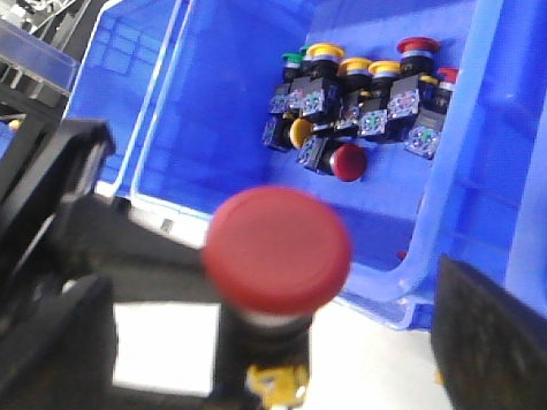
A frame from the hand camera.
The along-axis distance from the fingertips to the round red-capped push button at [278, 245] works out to 27 mm.
